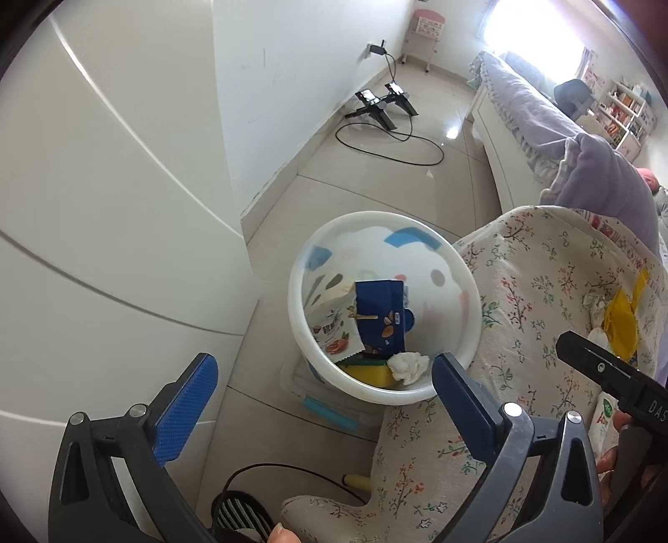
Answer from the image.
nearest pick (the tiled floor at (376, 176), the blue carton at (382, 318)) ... the blue carton
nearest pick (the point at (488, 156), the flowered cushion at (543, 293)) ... the flowered cushion at (543, 293)
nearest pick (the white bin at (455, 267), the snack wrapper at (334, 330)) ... the white bin
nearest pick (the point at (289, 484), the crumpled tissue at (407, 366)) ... the crumpled tissue at (407, 366)
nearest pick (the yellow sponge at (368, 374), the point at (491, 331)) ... the point at (491, 331)
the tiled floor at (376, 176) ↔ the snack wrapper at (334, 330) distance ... 62.9cm
